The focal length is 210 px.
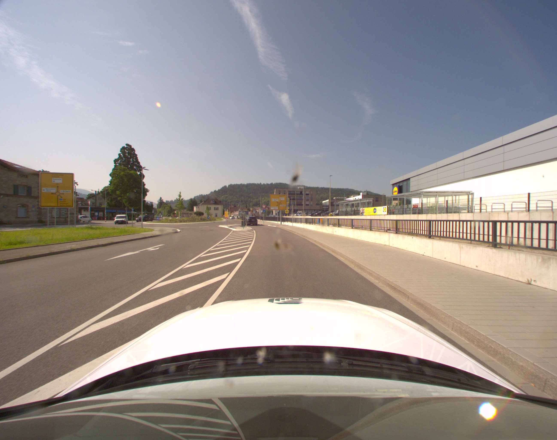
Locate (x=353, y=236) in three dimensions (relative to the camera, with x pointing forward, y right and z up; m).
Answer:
(14.58, 5.25, -1.15)

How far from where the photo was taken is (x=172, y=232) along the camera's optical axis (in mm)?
23778

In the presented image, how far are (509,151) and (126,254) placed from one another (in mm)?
28732

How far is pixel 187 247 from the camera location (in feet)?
38.5

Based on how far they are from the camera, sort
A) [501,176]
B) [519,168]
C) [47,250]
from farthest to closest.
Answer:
1. [501,176]
2. [519,168]
3. [47,250]

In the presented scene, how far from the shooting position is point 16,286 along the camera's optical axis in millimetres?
5058

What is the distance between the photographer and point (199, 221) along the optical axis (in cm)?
4615

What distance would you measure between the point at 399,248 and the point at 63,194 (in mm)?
31094

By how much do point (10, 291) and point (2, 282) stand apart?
1.33m

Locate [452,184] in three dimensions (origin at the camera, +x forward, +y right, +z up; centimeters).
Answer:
(2413, 2045, 412)

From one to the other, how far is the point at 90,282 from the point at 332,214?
40.6 metres

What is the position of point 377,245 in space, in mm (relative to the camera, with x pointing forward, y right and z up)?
(10423, 5001, -1259)

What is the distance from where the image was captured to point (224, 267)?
660cm

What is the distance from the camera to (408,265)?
20.2 feet

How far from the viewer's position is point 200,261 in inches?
299

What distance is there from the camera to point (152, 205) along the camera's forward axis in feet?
245

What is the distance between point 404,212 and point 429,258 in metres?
17.0

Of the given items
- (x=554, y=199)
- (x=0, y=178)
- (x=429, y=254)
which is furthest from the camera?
(x=0, y=178)

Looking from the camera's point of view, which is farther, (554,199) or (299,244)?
(554,199)

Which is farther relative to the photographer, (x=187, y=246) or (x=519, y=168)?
(x=519, y=168)

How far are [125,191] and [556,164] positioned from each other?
85.5m

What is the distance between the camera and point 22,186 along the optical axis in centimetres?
3571

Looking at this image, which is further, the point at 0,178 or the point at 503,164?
the point at 0,178
